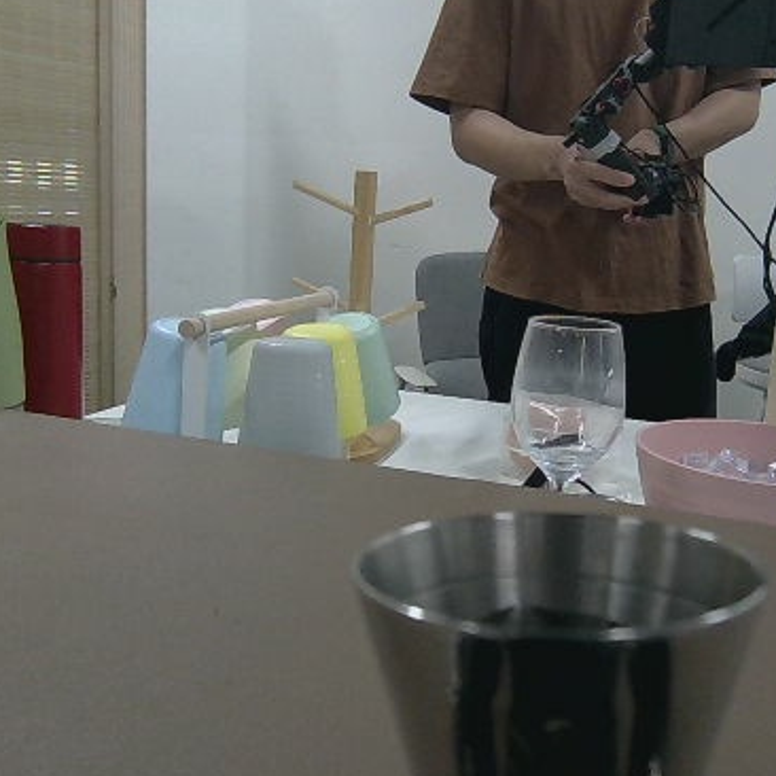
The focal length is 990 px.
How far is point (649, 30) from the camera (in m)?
1.125
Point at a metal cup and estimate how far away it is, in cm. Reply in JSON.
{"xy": [558, 649], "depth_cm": 12.6}
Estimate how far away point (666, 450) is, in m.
0.801
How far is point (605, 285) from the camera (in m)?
1.530
